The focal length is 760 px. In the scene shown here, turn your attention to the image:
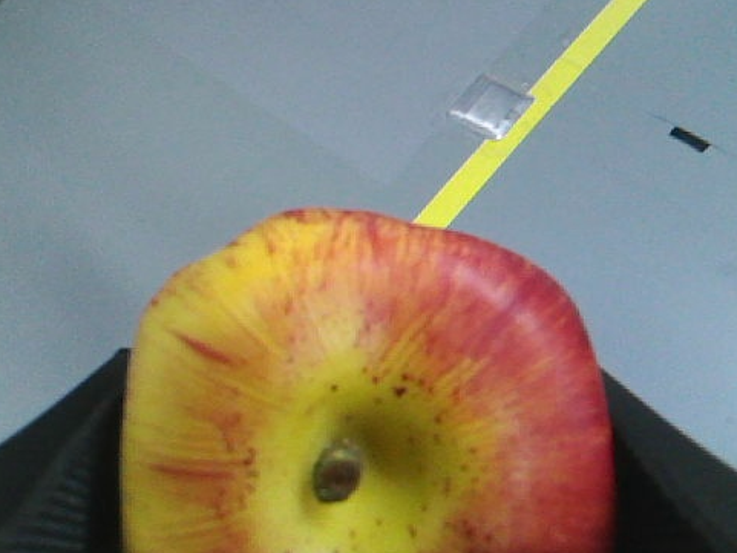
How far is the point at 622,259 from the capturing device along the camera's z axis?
1.20m

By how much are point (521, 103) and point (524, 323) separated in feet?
4.39

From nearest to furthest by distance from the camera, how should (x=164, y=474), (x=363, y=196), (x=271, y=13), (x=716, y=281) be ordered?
1. (x=164, y=474)
2. (x=716, y=281)
3. (x=363, y=196)
4. (x=271, y=13)

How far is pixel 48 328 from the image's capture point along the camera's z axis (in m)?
1.36

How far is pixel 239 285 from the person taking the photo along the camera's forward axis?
0.10m

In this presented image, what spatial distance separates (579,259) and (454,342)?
1.17 m

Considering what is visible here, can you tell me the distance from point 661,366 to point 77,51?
54.15 inches

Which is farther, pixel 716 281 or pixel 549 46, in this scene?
pixel 549 46

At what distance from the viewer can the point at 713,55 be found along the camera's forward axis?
1338 millimetres

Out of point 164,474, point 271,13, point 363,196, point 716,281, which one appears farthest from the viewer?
point 271,13

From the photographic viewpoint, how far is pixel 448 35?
1480 millimetres

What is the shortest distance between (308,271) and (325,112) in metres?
1.40

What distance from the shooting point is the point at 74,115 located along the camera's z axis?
5.232 feet

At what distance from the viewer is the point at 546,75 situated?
1.39 meters

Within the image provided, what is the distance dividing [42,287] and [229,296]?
143.3cm

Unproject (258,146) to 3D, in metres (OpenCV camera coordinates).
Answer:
(-0.214, -0.252, 1.450)

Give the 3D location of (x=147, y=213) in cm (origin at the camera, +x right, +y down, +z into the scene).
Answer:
(-41.9, -12.0, 143.3)

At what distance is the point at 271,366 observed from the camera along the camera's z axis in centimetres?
9.8

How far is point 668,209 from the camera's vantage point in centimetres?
122.6

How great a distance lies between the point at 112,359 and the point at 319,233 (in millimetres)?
38

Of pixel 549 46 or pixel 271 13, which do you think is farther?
pixel 271 13

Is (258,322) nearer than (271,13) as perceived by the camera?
Yes

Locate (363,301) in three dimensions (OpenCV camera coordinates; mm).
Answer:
(-1, 3, 100)
